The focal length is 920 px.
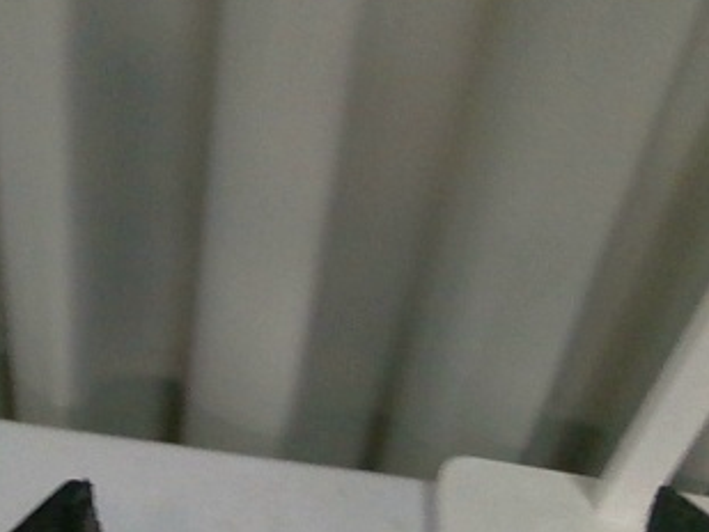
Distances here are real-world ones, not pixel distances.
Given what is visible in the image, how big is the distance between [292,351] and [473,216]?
0.139 metres

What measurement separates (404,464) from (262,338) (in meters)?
0.162

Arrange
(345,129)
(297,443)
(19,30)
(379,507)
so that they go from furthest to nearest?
(297,443), (379,507), (345,129), (19,30)

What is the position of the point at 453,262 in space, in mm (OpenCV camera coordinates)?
(60, -1, 574)

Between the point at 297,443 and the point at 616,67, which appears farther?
the point at 297,443

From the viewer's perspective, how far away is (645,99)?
1.647 ft

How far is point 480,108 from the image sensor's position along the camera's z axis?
0.528m

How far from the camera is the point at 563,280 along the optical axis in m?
0.559

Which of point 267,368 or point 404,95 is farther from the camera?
point 267,368

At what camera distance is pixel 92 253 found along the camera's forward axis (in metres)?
0.547

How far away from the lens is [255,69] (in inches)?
19.18

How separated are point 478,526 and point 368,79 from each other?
0.272 metres

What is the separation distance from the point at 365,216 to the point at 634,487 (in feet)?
0.742

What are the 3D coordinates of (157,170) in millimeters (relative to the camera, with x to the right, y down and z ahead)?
(-119, -57, 551)

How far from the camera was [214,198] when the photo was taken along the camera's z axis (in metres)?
0.533

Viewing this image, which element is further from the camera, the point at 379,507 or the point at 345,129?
the point at 379,507

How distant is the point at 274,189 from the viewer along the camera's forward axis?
1.709 ft

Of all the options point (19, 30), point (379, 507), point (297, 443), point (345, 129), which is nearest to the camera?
point (19, 30)

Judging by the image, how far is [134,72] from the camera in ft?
1.665

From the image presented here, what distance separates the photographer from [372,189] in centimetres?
55.2

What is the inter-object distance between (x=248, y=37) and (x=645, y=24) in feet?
0.654

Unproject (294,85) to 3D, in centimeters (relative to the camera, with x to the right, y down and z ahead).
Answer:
(-3.2, -9.4, 48.9)

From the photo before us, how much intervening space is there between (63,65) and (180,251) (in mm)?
154
